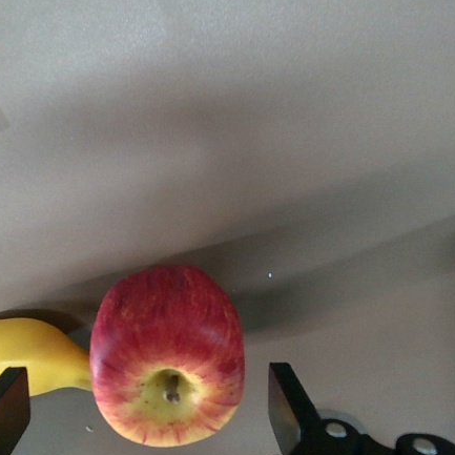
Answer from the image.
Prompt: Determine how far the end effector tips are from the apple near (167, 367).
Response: 16 millimeters

